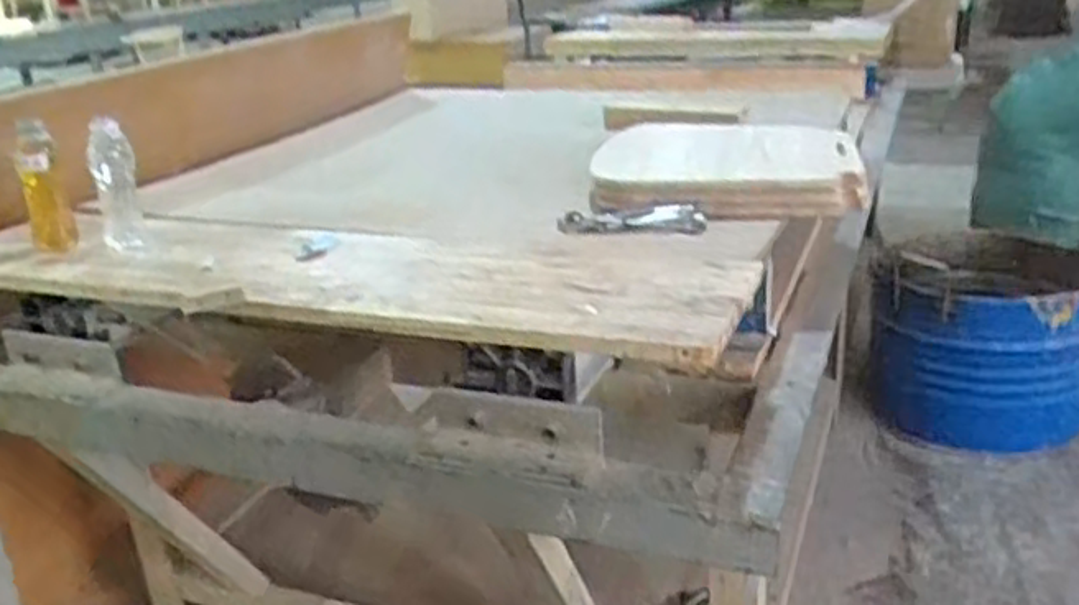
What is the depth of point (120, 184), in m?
1.390
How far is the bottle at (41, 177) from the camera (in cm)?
140.9
